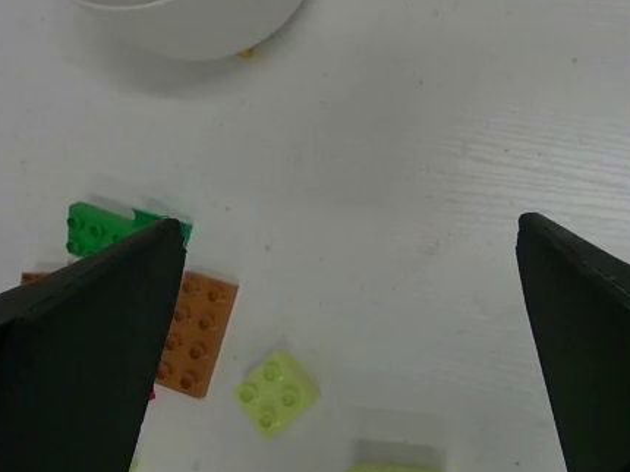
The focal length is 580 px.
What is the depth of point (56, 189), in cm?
36.9
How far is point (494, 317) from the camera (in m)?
0.302
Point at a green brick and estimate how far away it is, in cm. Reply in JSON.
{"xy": [276, 392], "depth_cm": 29.6}
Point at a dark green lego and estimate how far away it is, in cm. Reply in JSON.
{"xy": [94, 229], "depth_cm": 33.5}
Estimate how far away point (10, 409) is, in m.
0.078
